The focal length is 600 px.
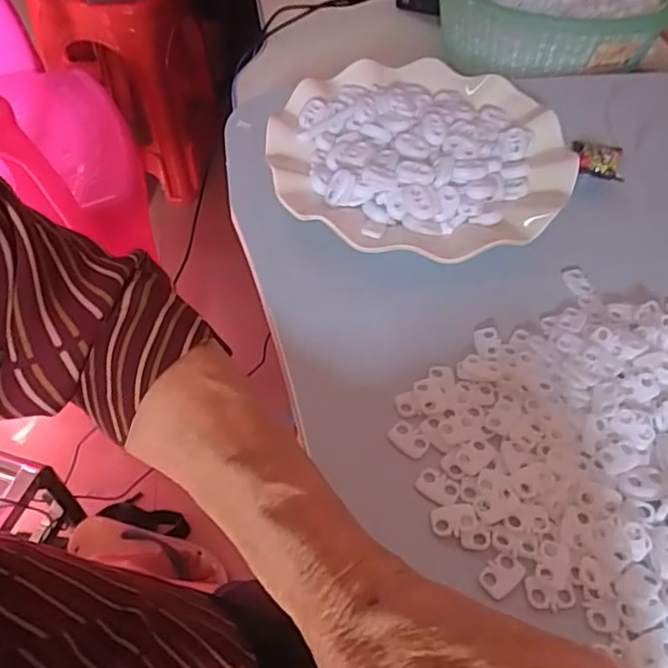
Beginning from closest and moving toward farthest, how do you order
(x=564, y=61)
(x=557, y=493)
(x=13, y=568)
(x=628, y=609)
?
(x=628, y=609), (x=557, y=493), (x=13, y=568), (x=564, y=61)

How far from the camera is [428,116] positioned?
371 millimetres

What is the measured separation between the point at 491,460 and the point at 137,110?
5.114ft

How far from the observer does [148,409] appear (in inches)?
9.85

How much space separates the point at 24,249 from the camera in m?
0.252

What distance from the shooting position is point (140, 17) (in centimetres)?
122.8

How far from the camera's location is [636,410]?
0.272 m

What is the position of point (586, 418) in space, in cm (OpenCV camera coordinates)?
(11.3, 3.8, 27.0)

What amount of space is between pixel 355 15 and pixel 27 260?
0.552 metres

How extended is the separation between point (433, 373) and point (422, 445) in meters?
0.038

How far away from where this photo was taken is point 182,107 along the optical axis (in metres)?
1.506

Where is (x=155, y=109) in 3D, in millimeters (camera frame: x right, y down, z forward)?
(-444, -558, 1502)

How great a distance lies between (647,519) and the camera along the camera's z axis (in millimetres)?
245

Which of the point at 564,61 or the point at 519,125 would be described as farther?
the point at 564,61

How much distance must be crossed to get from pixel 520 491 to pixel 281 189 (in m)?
0.201

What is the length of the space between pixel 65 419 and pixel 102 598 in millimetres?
780

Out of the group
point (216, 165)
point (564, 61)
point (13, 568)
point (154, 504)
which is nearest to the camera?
point (13, 568)

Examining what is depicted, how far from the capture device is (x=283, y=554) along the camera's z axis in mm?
198

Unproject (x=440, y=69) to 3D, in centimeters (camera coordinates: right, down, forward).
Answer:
(7.2, -17.7, 40.5)

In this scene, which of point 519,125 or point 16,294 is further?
point 519,125

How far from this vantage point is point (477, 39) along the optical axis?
1.712 ft

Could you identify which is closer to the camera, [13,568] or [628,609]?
[628,609]

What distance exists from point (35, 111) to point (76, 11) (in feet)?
1.193
